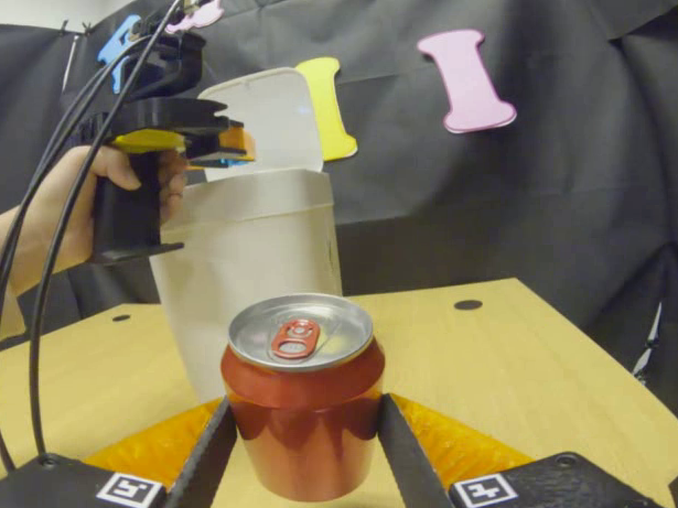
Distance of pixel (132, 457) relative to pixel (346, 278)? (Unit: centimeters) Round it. around 73 centimeters
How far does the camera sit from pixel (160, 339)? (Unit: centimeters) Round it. around 63 centimeters
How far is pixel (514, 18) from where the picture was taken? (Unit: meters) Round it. around 0.58 meters
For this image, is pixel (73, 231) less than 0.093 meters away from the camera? nope
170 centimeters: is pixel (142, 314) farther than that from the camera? nope
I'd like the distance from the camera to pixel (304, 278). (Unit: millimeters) around 332 millimeters
